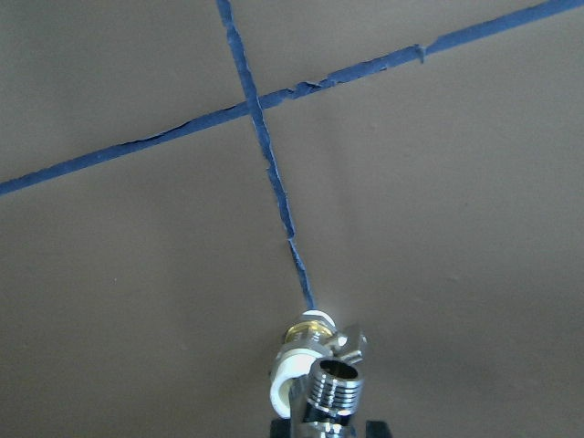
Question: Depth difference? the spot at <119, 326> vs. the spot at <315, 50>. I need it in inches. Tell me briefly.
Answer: Looks like 2.0 inches.

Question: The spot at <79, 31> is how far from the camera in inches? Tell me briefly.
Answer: I'd estimate 13.1 inches.

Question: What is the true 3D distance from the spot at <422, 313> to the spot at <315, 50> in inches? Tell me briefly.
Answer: 8.3 inches or so.

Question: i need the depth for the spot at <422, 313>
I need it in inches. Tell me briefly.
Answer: Roughly 12.5 inches.

